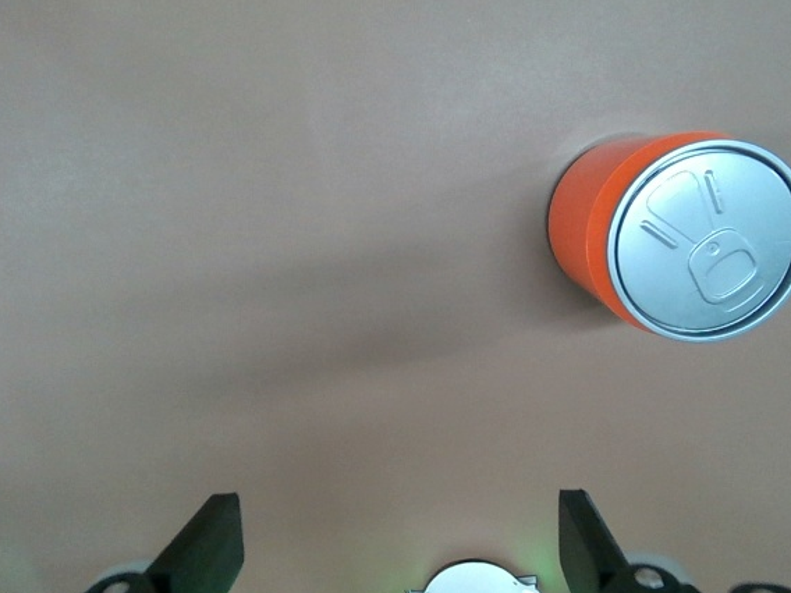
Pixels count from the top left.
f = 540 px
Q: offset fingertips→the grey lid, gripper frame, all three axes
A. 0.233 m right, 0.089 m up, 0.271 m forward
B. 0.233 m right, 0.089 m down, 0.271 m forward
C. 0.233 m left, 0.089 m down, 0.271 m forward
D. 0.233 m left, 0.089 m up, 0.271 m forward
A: A. 0.233 m right, 0.089 m up, 0.271 m forward
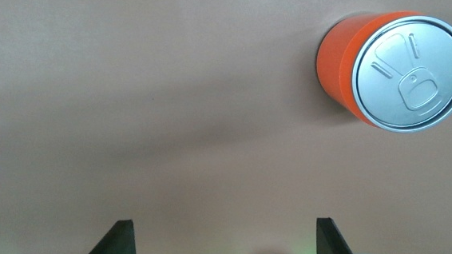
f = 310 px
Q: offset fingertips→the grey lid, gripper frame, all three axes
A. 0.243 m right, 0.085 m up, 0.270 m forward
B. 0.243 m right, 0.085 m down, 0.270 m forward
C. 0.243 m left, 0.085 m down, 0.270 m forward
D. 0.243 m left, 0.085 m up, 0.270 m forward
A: A. 0.243 m right, 0.085 m up, 0.270 m forward
